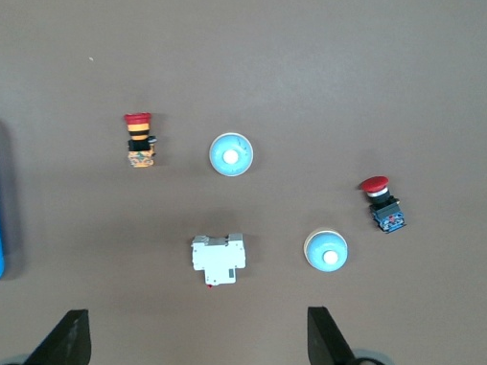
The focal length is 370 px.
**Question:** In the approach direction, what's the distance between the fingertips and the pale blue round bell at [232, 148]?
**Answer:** approximately 358 mm

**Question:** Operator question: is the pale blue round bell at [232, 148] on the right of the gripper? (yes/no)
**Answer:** yes

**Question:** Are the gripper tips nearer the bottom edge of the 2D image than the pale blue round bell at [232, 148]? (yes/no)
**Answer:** yes

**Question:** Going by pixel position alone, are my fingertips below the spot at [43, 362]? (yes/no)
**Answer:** no

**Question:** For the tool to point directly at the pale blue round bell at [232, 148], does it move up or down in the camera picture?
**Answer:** up

